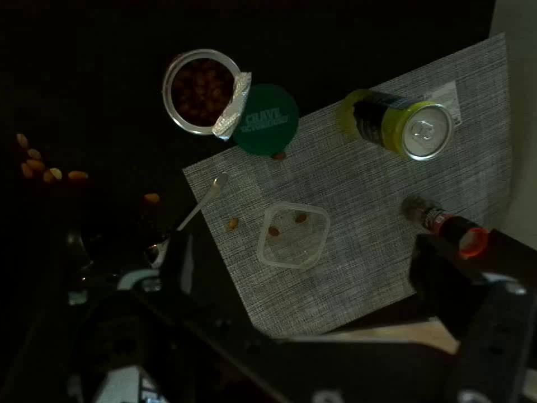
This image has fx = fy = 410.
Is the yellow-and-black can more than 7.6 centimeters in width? No
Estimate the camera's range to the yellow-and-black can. 39.9 centimeters
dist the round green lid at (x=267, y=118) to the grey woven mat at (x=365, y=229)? 22.3 centimeters
